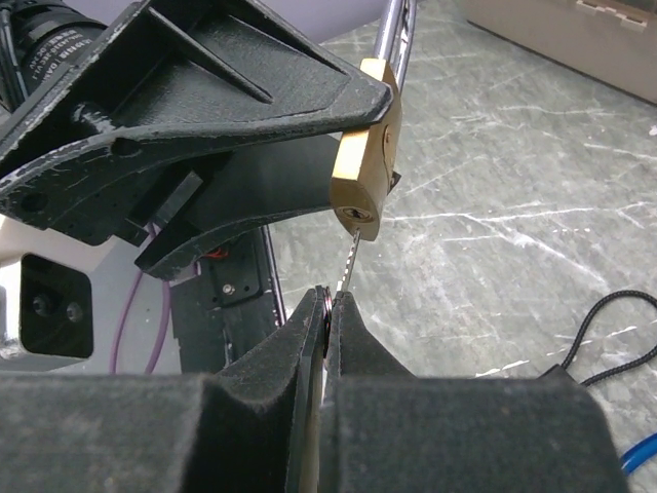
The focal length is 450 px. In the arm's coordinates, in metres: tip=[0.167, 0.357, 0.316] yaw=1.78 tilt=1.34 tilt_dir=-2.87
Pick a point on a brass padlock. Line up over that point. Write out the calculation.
Brass padlock: pixel (362, 175)
Where the gripper would land: (428, 407)
Gap right in the picture ≈ 0.018 m (measured parallel to the ground, though from here the point appears left of the landing spot)
Gap up in the picture ≈ 0.030 m
Picture right, in the arm's axes = (cos(yaw), sin(yaw)) = (cos(1.78), sin(1.78)) = (-0.208, 0.978)
Picture up, in the arm's axes = (-sin(yaw), cos(yaw)) = (-0.978, -0.208)
Move = gap right × picture right + gap up × picture up = 0.018 × (-0.208, 0.978) + 0.030 × (-0.978, -0.208) = (-0.033, 0.011) m
New position = tip + move = (0.167, 0.357) + (-0.033, 0.011) = (0.134, 0.368) m
Length of the move = √((-0.033)² + 0.011²) = 0.035 m
Already lined up (within 0.02 m)? 0.035 ≥ 0.02, so no
